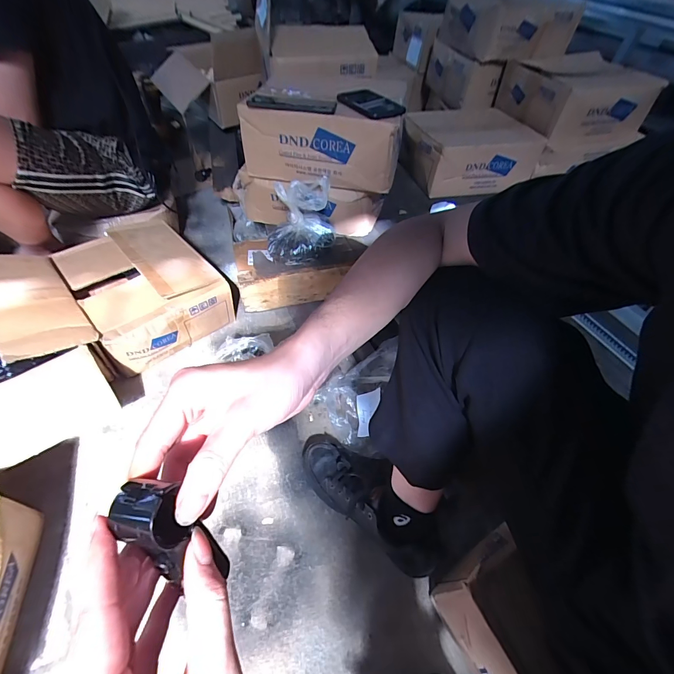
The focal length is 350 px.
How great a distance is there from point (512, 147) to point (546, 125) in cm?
16.3

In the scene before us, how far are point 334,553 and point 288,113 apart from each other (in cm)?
79.9

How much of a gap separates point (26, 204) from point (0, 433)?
0.459 m

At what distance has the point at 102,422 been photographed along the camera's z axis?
68.9 cm

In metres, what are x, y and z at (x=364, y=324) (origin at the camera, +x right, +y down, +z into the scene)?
(0.024, -0.011, 0.308)

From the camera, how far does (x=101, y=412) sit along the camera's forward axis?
2.271ft

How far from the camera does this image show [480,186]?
103.4cm

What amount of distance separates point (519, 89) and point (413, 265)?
1182mm

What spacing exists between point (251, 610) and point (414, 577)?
0.829 ft

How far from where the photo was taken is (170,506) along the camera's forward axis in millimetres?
177

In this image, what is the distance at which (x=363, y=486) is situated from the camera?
555mm

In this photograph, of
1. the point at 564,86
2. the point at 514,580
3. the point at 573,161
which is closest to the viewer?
the point at 514,580

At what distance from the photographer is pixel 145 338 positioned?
70.9cm

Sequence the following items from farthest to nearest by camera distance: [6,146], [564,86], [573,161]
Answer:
[573,161] > [564,86] > [6,146]

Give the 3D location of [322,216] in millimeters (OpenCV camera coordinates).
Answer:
(-34, -273, 791)

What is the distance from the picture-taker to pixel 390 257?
13.16 inches

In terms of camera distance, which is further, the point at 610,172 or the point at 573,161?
the point at 573,161

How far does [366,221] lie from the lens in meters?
0.830

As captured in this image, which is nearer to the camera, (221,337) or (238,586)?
(238,586)

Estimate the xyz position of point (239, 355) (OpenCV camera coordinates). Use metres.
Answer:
(-0.210, 0.040, 0.752)

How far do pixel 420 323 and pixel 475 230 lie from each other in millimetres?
102

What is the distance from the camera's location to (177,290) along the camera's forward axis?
0.746 metres

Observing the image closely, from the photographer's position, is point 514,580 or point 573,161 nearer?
point 514,580
